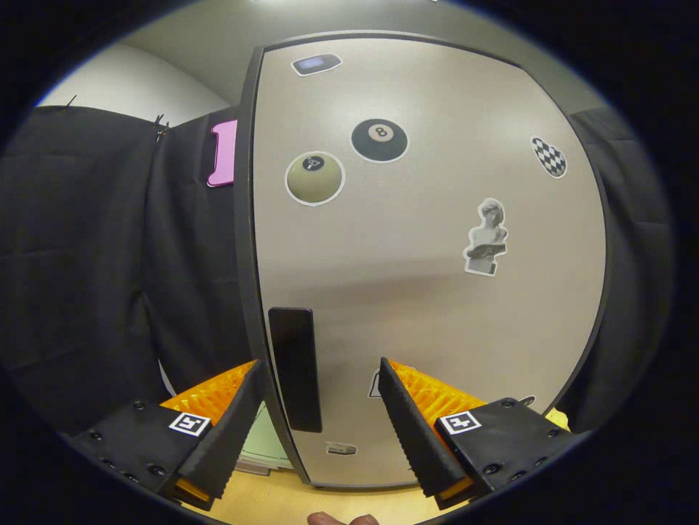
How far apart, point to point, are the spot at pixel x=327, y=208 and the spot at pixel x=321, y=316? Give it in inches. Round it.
4 inches
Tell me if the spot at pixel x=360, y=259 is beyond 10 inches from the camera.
no
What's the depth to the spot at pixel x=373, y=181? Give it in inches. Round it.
6 inches
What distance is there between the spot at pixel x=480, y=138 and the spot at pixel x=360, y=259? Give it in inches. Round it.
6 inches
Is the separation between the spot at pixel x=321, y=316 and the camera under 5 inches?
no
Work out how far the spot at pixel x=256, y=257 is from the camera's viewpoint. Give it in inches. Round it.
7 inches
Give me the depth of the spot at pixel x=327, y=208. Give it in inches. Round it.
6 inches
